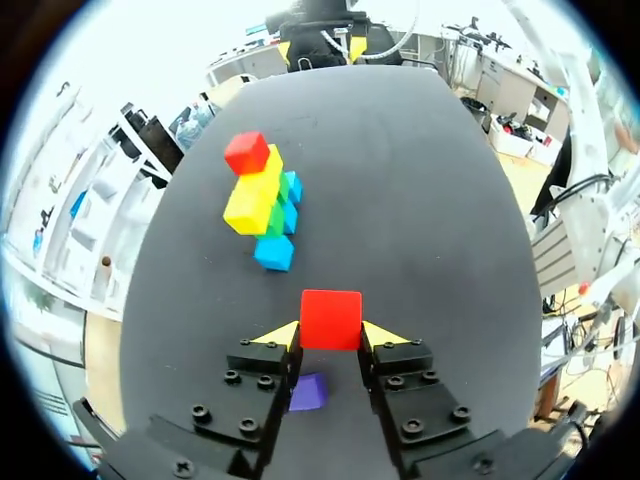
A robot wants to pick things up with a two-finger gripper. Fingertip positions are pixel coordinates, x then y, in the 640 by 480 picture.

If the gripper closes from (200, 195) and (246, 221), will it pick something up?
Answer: No

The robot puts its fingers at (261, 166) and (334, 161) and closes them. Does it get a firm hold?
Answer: No

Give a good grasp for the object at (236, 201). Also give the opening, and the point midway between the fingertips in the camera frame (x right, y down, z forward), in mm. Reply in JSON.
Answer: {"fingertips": [[225, 172], [285, 165]], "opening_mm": 72, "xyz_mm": [-75, -74, 188]}

